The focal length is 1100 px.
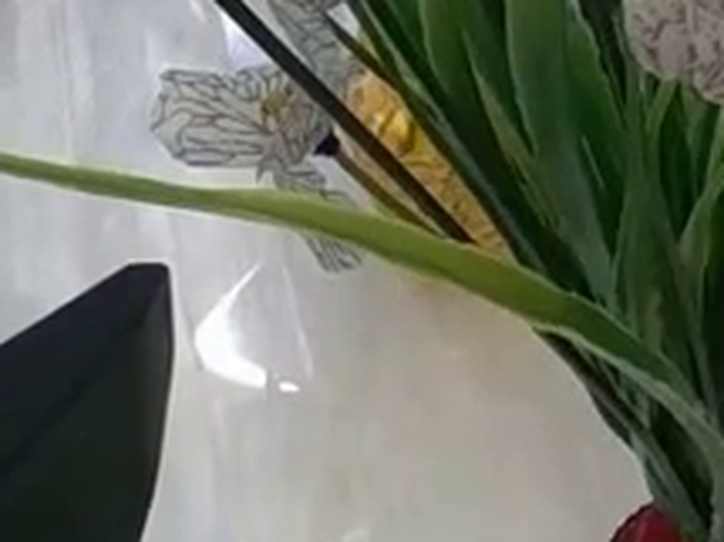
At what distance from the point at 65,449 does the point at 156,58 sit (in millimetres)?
469

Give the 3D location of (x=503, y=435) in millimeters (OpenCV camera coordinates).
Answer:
(47, 54, 376)

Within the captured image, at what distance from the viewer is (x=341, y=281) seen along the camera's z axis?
426 mm

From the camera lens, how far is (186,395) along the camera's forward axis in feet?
1.341

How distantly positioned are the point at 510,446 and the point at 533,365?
0.104ft

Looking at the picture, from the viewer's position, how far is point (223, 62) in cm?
51.6

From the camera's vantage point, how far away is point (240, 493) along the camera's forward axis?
1.253ft

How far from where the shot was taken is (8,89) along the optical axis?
20.96 inches

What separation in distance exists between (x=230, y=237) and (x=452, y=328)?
0.104 meters

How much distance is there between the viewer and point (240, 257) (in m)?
0.443

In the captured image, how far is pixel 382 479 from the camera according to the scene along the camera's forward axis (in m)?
0.374

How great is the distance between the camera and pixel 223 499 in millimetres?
381

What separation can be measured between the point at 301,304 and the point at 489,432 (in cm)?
9.0

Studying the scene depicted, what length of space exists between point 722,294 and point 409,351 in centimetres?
29.7

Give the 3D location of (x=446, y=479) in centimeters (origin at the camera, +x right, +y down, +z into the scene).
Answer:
(2.8, 6.7, 37.0)

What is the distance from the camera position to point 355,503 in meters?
0.371

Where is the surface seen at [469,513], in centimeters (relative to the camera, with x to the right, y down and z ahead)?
(3.5, 7.7, 36.3)
